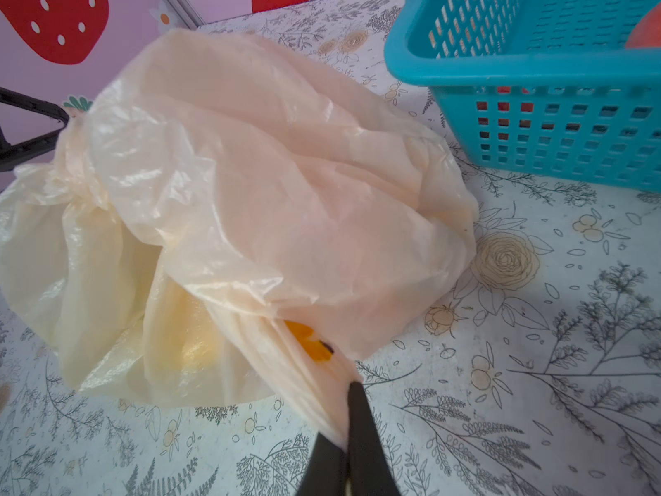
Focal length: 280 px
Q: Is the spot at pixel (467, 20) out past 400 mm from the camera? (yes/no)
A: No
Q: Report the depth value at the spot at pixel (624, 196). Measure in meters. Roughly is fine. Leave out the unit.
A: 0.16
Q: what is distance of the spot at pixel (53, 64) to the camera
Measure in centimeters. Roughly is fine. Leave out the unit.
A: 55
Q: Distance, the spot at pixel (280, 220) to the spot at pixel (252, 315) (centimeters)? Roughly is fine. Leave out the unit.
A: 3
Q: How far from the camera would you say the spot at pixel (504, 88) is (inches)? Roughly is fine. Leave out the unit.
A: 5
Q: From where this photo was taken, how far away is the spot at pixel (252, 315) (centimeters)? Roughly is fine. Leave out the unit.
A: 8
